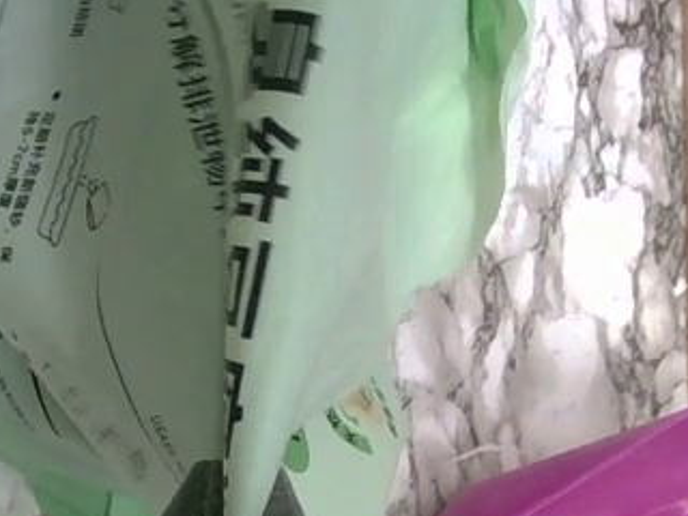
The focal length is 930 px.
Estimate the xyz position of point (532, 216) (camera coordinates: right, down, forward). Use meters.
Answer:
(0.071, -0.015, 0.368)

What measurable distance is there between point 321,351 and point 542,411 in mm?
253

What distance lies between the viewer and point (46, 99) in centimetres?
16.9

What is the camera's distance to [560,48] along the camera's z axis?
15.23 inches

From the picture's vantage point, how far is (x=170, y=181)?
151mm

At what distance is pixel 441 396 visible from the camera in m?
0.34

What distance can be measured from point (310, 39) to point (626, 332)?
303 millimetres

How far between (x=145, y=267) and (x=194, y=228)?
0.01 m

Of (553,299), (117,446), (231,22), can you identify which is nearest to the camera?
(231,22)

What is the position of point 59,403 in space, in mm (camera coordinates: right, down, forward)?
(-52, 27, 167)

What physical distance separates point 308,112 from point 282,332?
0.03 metres

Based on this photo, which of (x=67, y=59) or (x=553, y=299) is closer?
(x=67, y=59)

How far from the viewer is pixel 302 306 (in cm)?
11.1

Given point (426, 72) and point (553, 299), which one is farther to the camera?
point (553, 299)

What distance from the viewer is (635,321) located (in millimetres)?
383

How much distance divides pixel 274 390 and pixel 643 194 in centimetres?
31.8

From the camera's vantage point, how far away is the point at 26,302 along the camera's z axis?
161 mm

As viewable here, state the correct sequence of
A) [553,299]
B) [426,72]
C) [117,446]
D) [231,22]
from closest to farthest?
[231,22]
[426,72]
[117,446]
[553,299]

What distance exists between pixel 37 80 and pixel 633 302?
0.28 metres

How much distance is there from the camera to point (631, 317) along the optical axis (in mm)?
382

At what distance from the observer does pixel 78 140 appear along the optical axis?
163 millimetres

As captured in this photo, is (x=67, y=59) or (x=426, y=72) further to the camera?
(x=67, y=59)

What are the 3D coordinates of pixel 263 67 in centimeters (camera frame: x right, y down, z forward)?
(-0.9, -2.1, 10.5)
